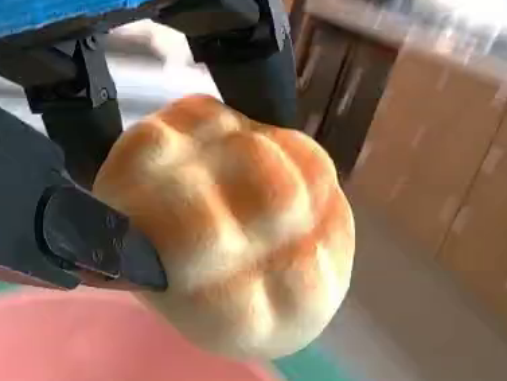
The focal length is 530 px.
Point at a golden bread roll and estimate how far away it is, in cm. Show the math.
Position in the image: (237, 198)
Opposite edges: (177, 101), (295, 351)
Apparent size = √((295 − 177)² + (351 − 101)²) = 276 px
True size ≈ 7.5 cm
Distance = focal length × true size / apparent size = 530 × 7.5 / 276 = 14.4 cm
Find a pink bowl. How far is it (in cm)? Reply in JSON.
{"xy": [81, 376], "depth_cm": 28.5}
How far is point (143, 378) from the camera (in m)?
0.285
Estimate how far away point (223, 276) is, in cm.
12.9
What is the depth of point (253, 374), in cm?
25.5
